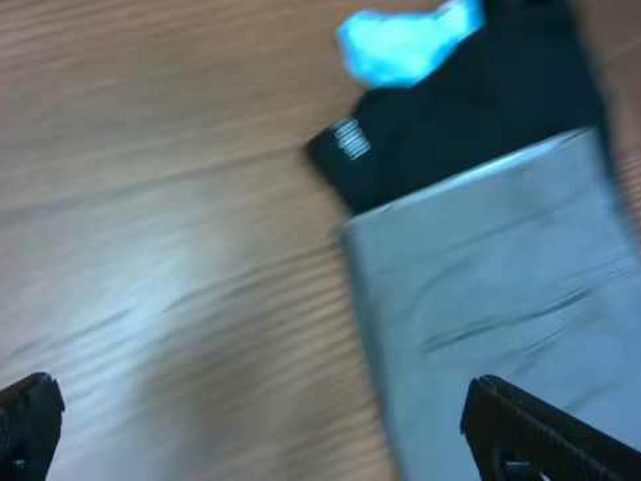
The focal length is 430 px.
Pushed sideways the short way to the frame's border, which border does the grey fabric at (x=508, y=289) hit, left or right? right
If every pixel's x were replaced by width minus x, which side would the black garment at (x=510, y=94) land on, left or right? left
